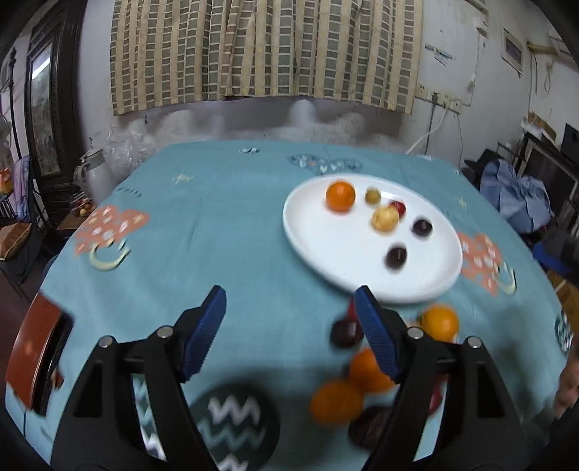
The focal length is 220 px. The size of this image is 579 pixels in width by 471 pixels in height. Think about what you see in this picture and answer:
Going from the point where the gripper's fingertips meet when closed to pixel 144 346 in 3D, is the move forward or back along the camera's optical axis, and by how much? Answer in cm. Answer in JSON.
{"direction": "back", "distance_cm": 7.2}

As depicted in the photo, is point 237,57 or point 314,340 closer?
point 314,340

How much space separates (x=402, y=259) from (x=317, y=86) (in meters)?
0.82

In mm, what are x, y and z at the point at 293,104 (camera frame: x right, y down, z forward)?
(18, -572, 903)

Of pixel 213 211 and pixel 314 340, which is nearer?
pixel 314 340

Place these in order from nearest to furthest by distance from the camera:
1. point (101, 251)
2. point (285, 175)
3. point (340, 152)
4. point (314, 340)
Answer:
1. point (314, 340)
2. point (101, 251)
3. point (285, 175)
4. point (340, 152)

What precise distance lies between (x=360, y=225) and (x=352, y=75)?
824mm

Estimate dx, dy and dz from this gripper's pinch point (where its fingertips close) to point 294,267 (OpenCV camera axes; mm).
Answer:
(6, 7, 120)

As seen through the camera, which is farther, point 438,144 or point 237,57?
point 438,144

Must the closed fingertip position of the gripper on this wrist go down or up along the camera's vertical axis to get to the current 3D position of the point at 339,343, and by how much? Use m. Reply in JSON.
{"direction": "down", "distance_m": 0.060}

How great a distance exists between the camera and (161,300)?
19.8 centimetres

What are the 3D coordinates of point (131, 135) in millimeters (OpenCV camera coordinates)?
(-826, -495, 873)

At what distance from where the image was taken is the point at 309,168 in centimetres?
42.2

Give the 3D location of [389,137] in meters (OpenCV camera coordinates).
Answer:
(0.513, -0.470, 0.983)

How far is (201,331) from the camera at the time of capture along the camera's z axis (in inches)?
3.04

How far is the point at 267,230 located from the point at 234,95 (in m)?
0.72

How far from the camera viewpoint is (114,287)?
0.20 m

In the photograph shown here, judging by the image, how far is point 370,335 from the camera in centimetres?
8.9

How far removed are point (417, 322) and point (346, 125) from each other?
0.99m

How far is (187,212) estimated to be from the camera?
313 mm

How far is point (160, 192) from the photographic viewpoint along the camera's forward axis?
355mm

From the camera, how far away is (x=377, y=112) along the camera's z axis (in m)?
0.91

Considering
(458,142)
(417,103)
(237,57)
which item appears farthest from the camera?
(458,142)

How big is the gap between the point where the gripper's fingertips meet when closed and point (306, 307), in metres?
0.09

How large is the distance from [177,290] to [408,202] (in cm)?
36.9

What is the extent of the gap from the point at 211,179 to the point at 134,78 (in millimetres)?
879

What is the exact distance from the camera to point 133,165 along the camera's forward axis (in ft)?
2.79
